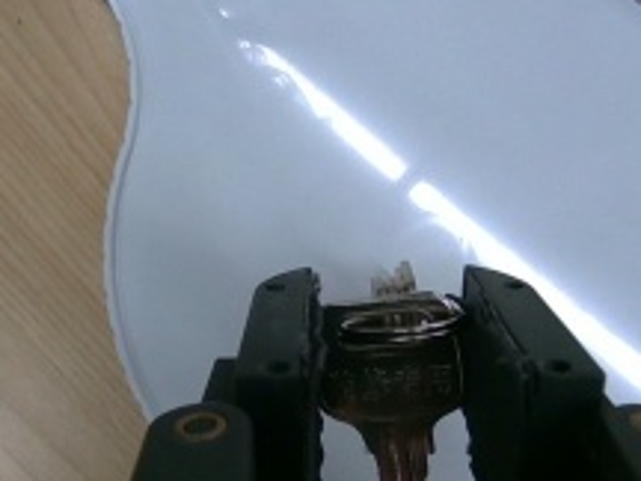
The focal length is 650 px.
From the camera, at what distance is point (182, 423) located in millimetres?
71

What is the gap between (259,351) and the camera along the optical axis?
81 millimetres

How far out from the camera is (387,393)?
3.76 inches

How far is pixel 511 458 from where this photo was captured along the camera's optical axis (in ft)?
0.255

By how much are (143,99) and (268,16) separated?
0.040 m

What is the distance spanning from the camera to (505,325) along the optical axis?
0.086m

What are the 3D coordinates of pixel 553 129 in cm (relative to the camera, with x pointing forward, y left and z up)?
(16.9, -6.1, 2.9)

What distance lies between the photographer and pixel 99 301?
7.11 inches

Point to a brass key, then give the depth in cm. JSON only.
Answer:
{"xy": [396, 426], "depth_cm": 9.6}

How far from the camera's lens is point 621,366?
16.1 cm

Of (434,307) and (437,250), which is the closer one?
(434,307)

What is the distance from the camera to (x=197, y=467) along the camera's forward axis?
6.3 centimetres

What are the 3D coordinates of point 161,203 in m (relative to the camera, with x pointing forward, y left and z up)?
(0.172, 0.042, 0.010)

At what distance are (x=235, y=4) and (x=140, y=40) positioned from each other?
27mm

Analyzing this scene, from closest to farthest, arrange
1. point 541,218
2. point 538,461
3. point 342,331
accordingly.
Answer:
point 538,461, point 342,331, point 541,218

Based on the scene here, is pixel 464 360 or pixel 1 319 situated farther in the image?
pixel 1 319

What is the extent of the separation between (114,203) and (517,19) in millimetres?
117
